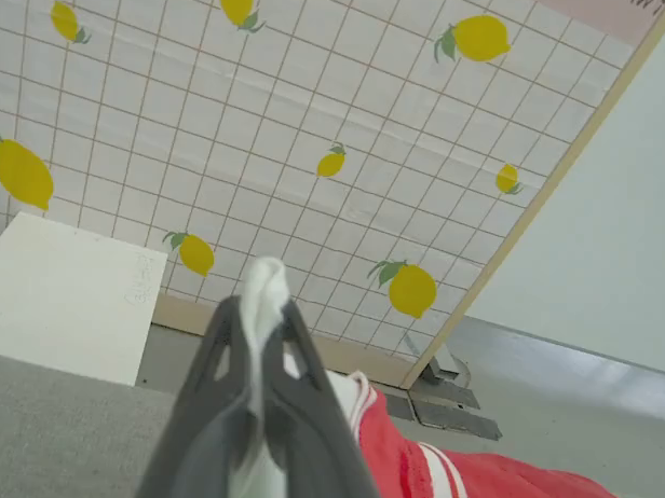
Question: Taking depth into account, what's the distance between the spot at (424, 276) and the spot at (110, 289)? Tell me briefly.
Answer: Straight line: 46.2 cm.

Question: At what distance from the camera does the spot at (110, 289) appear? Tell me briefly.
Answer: I'd estimate 63.8 cm.

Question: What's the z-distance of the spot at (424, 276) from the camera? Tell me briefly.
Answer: Its depth is about 83.1 cm.

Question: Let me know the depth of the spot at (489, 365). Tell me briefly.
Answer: That's 114.6 cm.

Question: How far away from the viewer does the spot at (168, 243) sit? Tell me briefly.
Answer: That's 73.7 cm.

